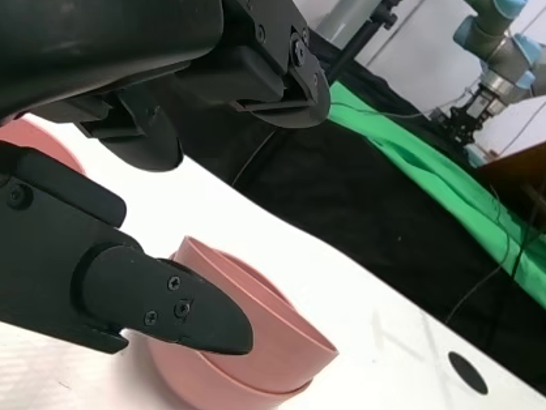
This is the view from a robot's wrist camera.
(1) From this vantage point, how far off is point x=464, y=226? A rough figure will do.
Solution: Close to 0.91 meters.
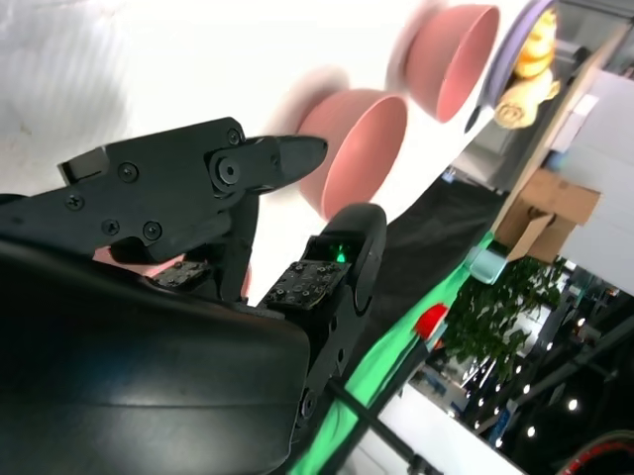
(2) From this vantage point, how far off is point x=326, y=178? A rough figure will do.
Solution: Close to 0.29 meters.
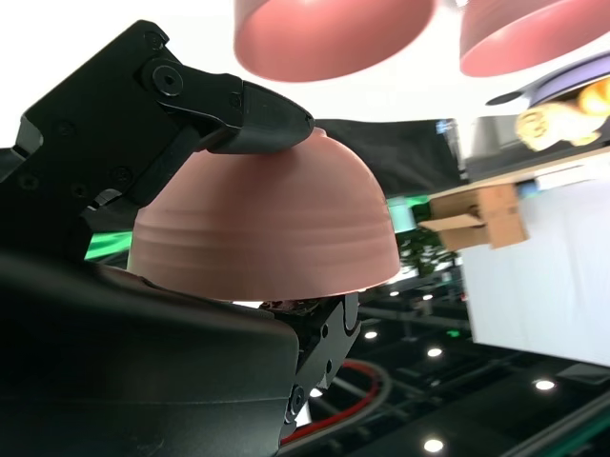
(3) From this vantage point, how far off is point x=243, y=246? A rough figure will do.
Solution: Close to 0.11 meters.
